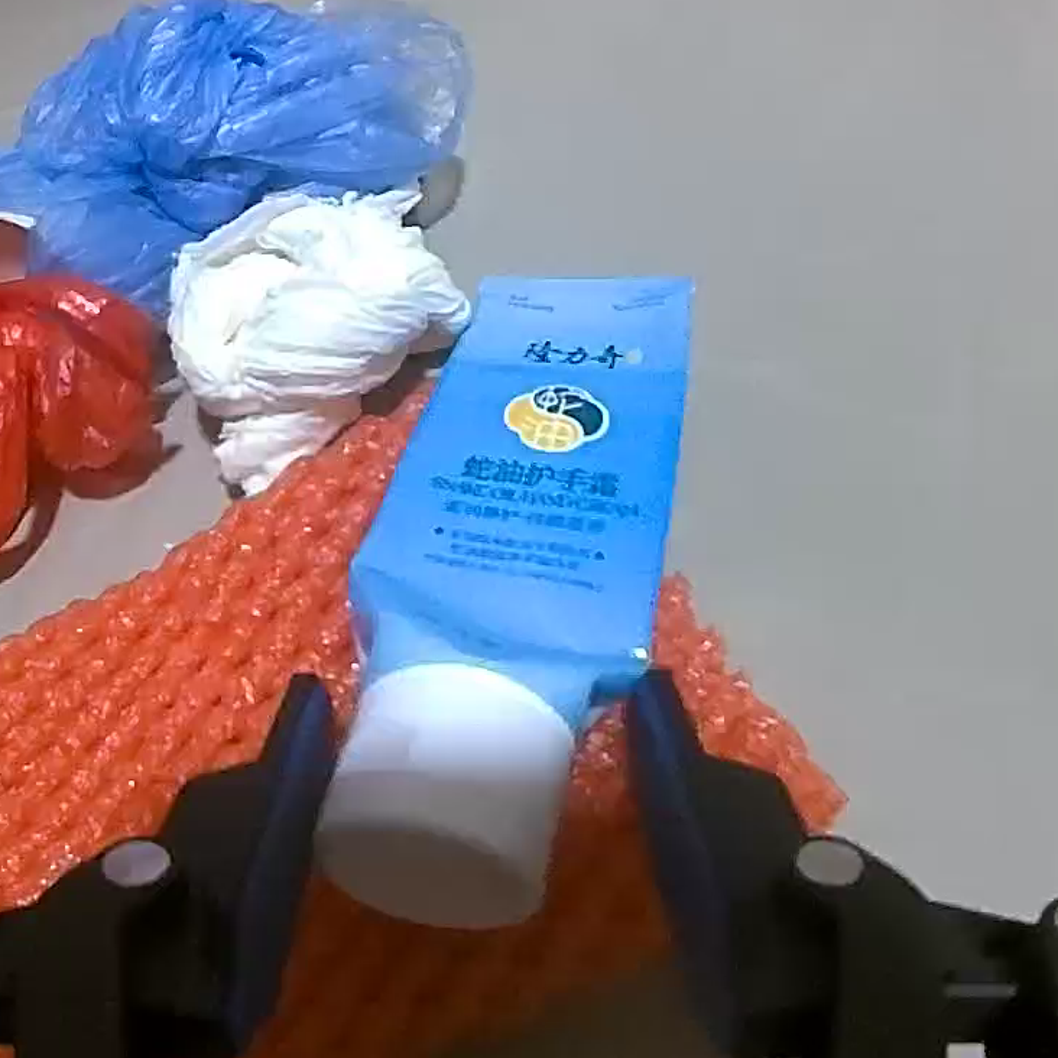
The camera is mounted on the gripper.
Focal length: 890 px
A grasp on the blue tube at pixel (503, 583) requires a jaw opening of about 44 mm.
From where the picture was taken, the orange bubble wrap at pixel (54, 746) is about 130 mm away.
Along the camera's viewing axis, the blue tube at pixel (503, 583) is 126 mm out.
